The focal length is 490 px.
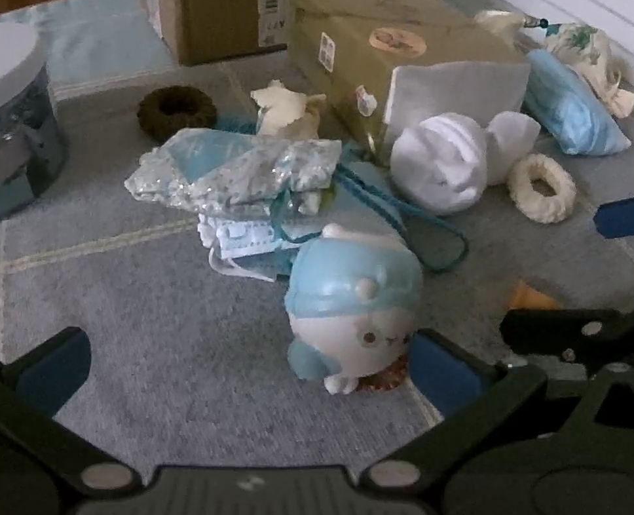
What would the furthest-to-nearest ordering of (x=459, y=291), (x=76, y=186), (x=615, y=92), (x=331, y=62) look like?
(x=615, y=92)
(x=331, y=62)
(x=76, y=186)
(x=459, y=291)

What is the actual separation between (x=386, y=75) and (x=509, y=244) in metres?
0.099

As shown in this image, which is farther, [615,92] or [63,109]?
[615,92]

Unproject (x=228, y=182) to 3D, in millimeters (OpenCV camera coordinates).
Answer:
(-31, -26, 166)

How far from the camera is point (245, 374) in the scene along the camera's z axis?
16.9 cm

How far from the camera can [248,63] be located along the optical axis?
0.320m

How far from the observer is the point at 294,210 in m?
0.172

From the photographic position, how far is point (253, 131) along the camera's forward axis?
0.857ft

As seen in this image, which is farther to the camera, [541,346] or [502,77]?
[502,77]

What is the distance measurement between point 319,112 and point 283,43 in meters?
0.111

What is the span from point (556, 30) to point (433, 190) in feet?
0.693

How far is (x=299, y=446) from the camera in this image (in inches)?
6.04

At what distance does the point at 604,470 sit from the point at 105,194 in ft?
0.755

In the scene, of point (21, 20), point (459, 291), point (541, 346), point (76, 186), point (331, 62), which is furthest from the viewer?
point (21, 20)

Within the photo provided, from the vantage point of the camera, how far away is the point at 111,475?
0.196 feet

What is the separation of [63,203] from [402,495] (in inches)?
8.45

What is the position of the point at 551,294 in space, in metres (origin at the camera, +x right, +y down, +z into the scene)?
(0.108, 0.018, 0.205)

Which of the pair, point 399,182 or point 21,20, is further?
point 21,20

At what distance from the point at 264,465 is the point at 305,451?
14mm

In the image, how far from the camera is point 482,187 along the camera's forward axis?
0.213m

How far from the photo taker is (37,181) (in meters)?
0.214

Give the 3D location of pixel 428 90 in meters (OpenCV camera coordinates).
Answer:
(0.055, -0.079, 0.221)

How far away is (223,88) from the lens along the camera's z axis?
0.295 m
